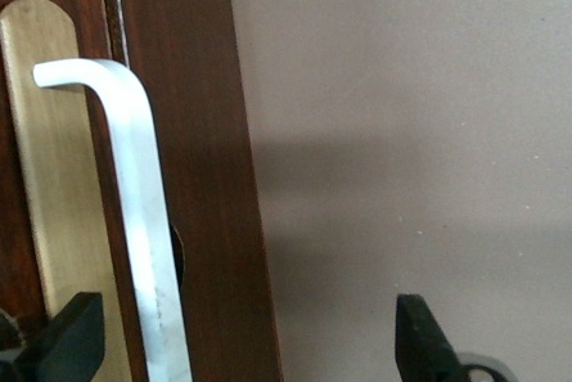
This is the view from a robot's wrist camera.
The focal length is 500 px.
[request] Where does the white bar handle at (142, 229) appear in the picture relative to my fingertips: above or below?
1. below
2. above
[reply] 2.
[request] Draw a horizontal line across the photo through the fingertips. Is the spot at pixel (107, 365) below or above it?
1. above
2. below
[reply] 2.
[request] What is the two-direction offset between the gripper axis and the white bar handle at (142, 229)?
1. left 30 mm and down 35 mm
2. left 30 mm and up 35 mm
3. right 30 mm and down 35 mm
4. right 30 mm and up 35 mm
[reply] 2.
